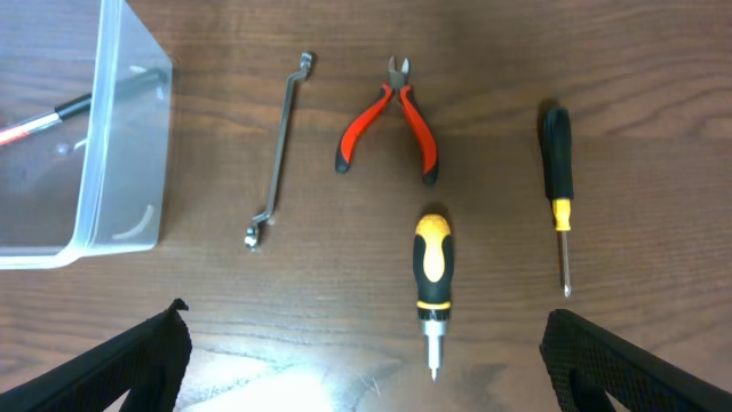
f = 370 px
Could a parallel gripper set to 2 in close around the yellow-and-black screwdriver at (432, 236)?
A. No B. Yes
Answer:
B
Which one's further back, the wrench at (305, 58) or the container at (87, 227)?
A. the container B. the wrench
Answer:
B
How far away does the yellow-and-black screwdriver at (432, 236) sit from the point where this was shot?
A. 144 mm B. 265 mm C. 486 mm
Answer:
B
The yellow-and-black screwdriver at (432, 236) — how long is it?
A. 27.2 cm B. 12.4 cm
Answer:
B
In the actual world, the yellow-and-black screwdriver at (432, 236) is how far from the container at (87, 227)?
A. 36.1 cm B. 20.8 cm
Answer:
B
